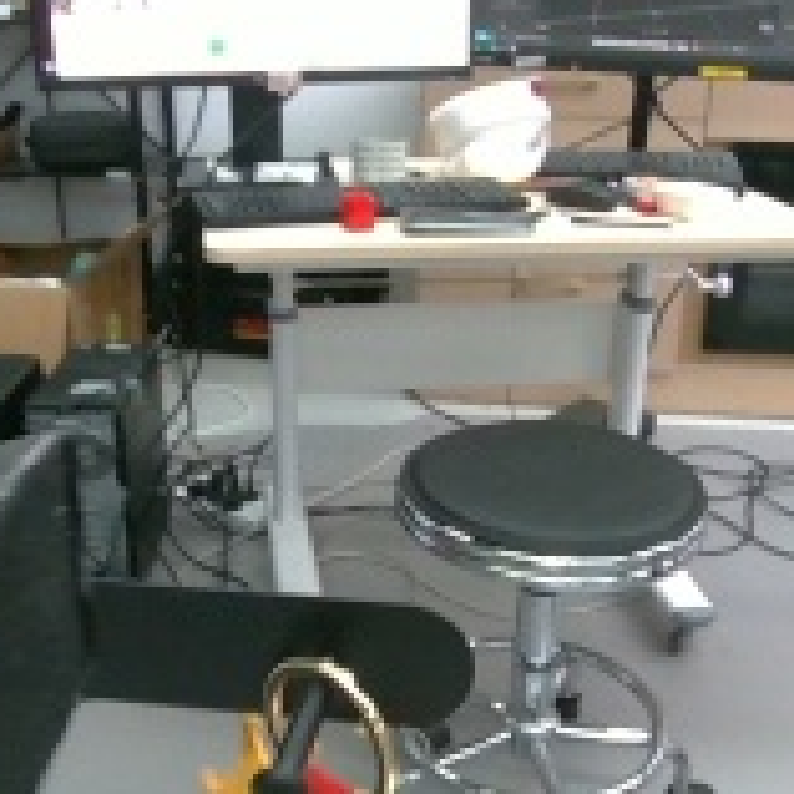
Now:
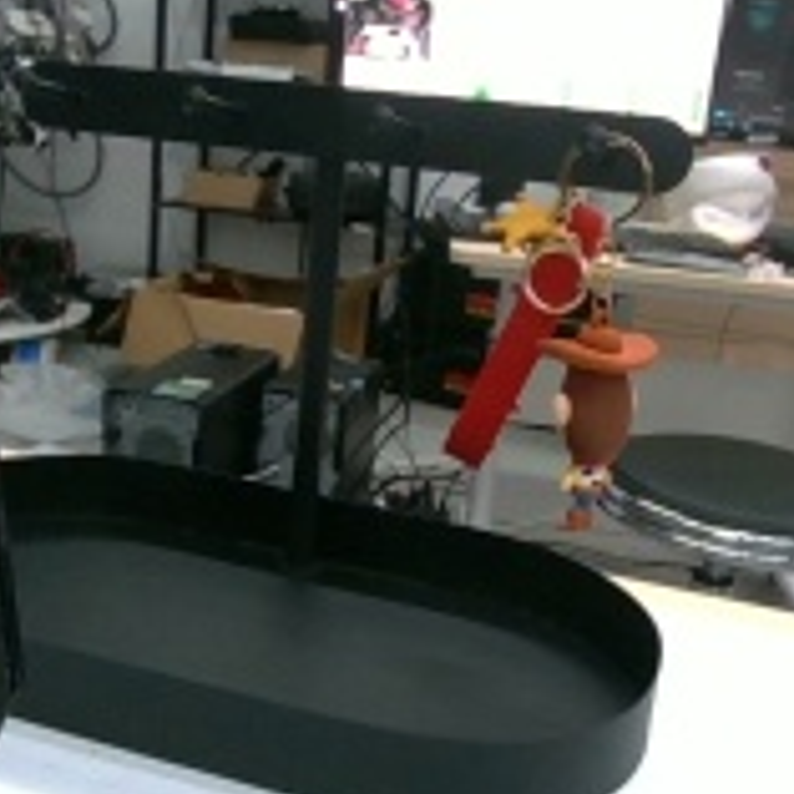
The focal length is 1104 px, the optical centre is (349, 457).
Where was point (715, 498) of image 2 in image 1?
[530, 517]
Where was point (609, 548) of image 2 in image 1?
hidden
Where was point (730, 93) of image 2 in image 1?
[490, 13]
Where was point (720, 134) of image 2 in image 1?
[485, 58]
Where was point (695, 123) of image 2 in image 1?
[458, 53]
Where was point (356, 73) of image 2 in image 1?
[65, 37]
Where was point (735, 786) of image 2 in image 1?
out of view
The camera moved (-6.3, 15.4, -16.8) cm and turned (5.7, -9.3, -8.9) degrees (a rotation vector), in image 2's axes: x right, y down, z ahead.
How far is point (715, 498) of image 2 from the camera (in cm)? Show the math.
Same point in image 1: (530, 517)
Lens distortion: small
With the camera's turn undone = (530, 517) rotated by (-5.7, 9.3, 8.9) degrees = (702, 676)
Shift in y = 676 − 498 = 178 px
Pixels from centre = 676 − 457 = 219 px
Depth = (focal length × move down − pixels from centre × move ahead) / shift = (1104 × 15.4 − 219 × (-16.8)) / 178 = (17001.6 − (-3679.2)) / 178 = 20680.8 / 178 = 116.2 cm
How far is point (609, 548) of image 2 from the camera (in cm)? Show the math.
Same point in image 1: hidden, so can't triangulate
Depth by eye ≈ 220.0 cm
